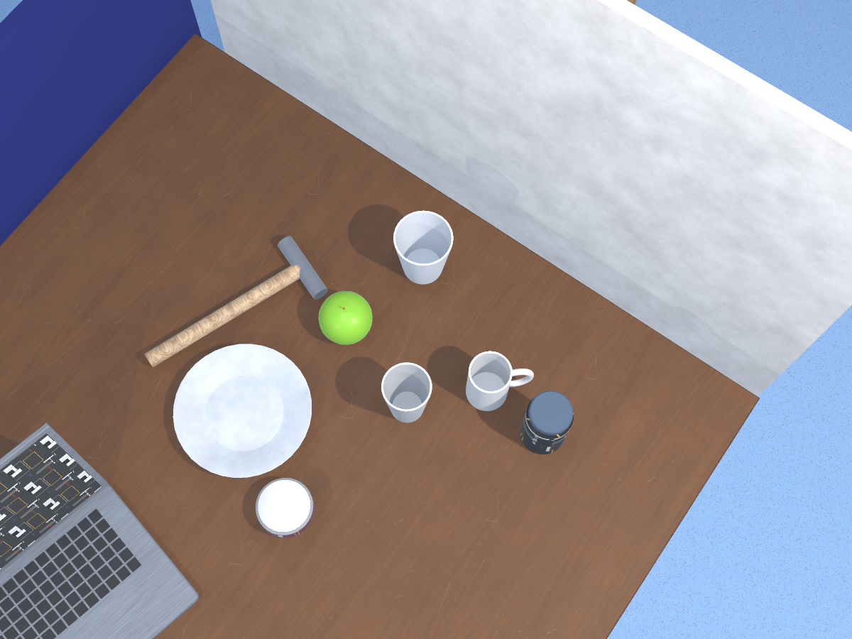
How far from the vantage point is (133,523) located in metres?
1.697

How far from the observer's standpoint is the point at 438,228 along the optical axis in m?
1.789

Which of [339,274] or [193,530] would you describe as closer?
[193,530]

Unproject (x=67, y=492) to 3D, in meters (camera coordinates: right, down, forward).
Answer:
(-0.520, 0.250, 1.658)

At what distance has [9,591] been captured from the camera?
1661 millimetres

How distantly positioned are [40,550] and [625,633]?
1.214 m

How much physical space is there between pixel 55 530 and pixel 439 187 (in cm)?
87.7

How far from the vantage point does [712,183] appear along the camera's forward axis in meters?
1.503

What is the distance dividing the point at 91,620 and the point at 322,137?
85.1 centimetres

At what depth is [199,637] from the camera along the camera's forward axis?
1.654 m

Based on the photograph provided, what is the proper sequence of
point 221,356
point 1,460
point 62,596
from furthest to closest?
point 221,356 → point 62,596 → point 1,460

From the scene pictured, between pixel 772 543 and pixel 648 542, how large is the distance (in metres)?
0.816

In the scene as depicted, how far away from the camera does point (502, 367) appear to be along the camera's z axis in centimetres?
173.8

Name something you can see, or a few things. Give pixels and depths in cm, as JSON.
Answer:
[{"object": "jar", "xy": [547, 422], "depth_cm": 163.6}, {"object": "cup", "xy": [406, 390], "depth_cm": 177.6}]

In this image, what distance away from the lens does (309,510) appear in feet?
5.521

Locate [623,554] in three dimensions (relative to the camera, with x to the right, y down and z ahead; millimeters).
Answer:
(293, 350, 1700)

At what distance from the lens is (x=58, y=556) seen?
5.507 ft

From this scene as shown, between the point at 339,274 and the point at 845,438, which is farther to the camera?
the point at 845,438
